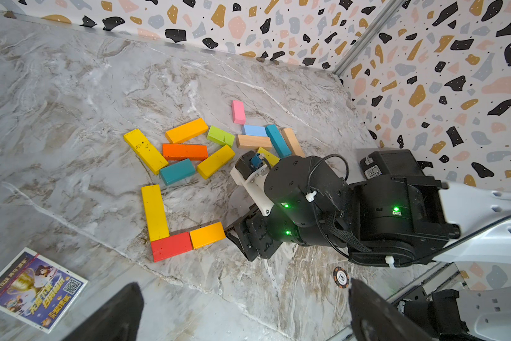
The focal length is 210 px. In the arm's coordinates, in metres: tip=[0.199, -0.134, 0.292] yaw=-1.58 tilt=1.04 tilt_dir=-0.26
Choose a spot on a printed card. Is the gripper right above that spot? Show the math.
Printed card: pixel (31, 289)
Spot straight below the gripper: (172, 299)
Offset right in the picture: about -0.170 m
Offset up in the picture: about 0.009 m
Picture right, in the arm's axes = (cos(yaw), sin(yaw)) = (cos(-1.58), sin(-1.58)) = (-0.009, -1.000)
Picture up, in the arm's axes = (-sin(yaw), cos(yaw)) = (1.000, -0.009)
Move = offset right * picture right + offset up * picture up = -0.170 * (-0.009, -1.000) + 0.009 * (1.000, -0.009) = (0.011, 0.170) m
New position = tip + move = (0.199, -0.134) + (0.011, 0.170) = (0.210, 0.036) m
Length of the move = sqrt(0.011^2 + 0.170^2) = 0.170 m
Lined up (within 0.02 m)? 0.170 >= 0.02, so no
